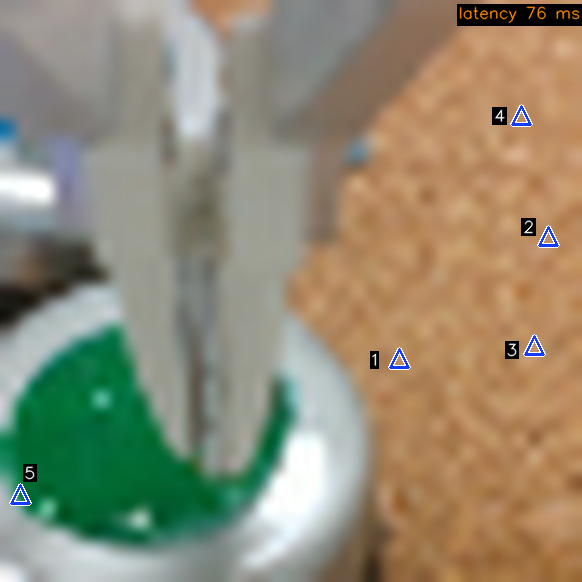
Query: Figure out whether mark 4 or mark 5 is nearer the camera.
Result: Mark 5
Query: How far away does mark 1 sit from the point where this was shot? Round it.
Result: 27 cm
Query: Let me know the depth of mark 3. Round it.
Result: 27 cm
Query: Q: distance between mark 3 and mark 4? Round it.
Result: 6 cm
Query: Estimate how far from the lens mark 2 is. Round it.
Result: 29 cm
